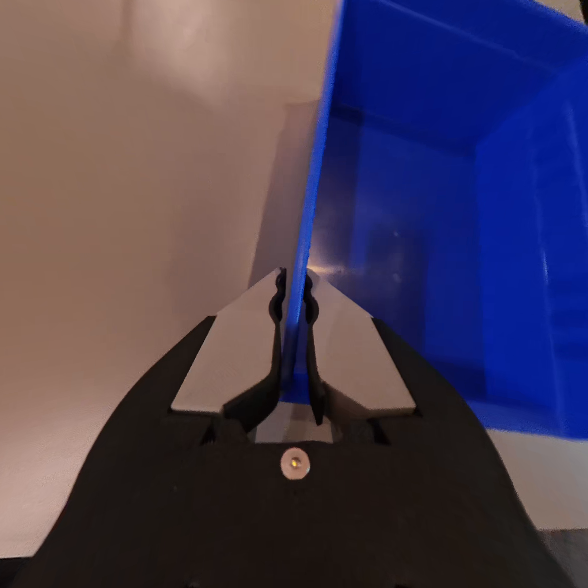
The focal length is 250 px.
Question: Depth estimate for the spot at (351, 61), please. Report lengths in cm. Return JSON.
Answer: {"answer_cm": 21.6}

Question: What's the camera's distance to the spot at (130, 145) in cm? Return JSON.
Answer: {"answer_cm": 20.0}

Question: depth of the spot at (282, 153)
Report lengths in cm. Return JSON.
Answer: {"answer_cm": 22.9}

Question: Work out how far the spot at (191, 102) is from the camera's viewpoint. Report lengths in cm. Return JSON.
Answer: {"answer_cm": 22.0}

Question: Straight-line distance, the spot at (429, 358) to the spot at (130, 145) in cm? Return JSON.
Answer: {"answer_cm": 30.5}

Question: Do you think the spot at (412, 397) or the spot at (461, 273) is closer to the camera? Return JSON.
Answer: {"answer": "spot at (412, 397)"}

